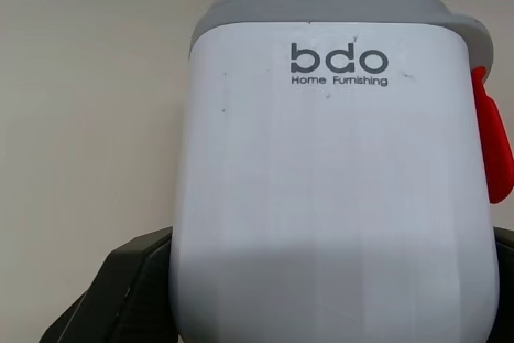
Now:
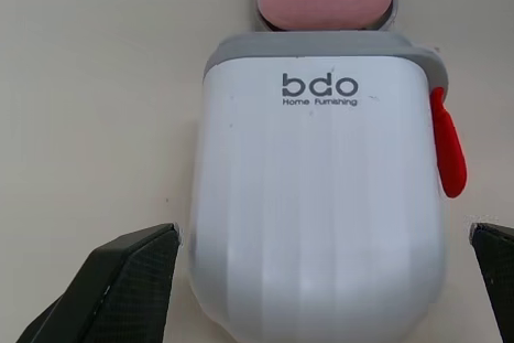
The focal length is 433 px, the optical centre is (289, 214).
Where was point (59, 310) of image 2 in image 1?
on the gripper
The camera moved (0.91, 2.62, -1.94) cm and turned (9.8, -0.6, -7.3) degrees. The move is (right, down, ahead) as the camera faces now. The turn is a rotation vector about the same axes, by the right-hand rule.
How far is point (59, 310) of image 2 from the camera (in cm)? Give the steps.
Same point in image 1: it moves with the camera, so can't triangulate
Estimated depth ≈ 6.2 cm
